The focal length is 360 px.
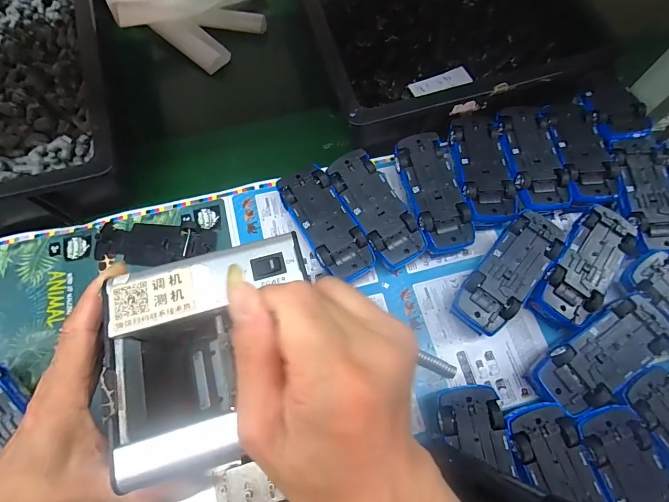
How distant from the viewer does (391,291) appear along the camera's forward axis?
37.6 centimetres

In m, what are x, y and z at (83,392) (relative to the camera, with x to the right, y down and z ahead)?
(-0.153, 0.086, 0.219)

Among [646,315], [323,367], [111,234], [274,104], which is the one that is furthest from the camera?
[274,104]

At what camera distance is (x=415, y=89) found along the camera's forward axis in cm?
41.5

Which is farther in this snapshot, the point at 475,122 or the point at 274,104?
the point at 274,104

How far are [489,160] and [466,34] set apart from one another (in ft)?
0.58

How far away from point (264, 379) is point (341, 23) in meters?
0.46

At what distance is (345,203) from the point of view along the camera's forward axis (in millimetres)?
370

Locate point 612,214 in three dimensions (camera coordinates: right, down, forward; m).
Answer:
(0.281, -0.037, 0.363)

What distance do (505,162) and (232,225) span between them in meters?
0.31

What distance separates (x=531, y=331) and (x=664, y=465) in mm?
134

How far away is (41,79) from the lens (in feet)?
1.36

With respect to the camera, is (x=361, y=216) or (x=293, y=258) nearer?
(x=293, y=258)

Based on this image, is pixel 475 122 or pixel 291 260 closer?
pixel 291 260

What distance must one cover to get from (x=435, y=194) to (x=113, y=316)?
0.985 feet

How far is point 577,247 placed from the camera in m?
0.35

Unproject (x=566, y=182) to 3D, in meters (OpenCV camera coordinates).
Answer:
(0.240, -0.071, 0.373)

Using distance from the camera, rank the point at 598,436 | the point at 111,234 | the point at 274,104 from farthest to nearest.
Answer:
the point at 274,104, the point at 111,234, the point at 598,436

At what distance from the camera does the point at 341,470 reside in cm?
13.6

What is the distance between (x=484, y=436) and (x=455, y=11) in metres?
0.48

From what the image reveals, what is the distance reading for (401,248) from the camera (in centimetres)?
35.7

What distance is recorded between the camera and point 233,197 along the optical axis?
413 mm

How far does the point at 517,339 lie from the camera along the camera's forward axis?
35.8 centimetres
